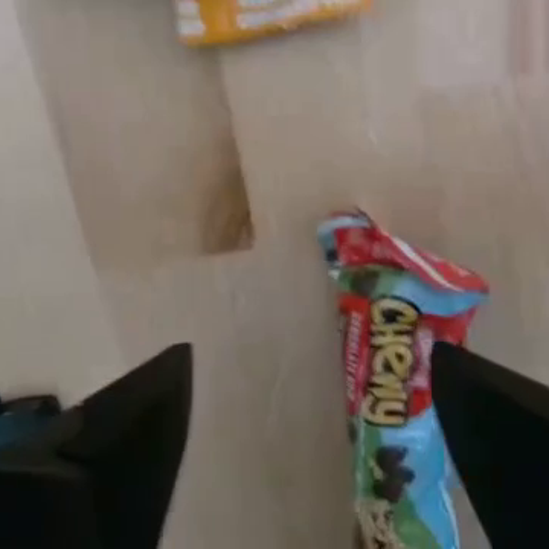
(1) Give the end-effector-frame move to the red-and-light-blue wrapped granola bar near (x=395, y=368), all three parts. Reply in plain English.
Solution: It needs 0.021m to the right, 0.006m down and 0.006m forward.
